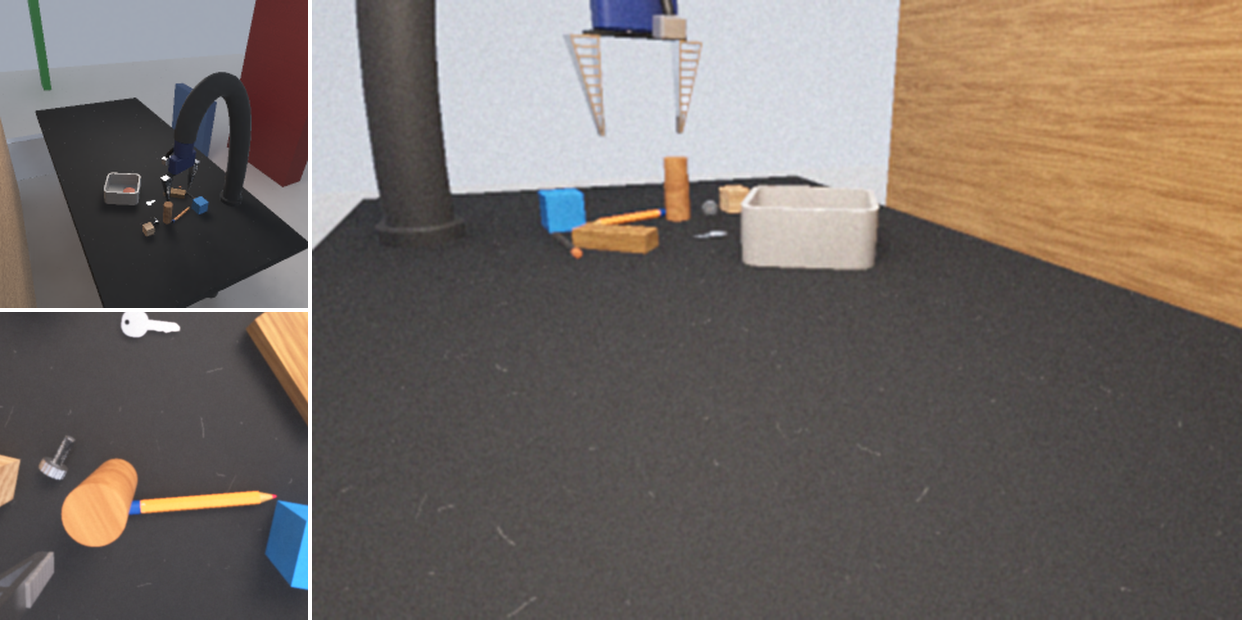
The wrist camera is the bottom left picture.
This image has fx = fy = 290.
Gripper frame: the bolt at (55, 463)'s up/down offset from the tool axis? Round it. Estimate: 1 inch up.
In the wrist view, how should the gripper be shifted to sit in line with the key at (143, 325)? Round it. Move 1 inch to the left and 5 inches up.
Where does the bolt at (55, 463) sit laterally compared with the fingertips? Round it. 3 inches to the left.
According to the camera on the gripper, do we move up or down to point at the cylinder at (101, 504)? Move up in the image.
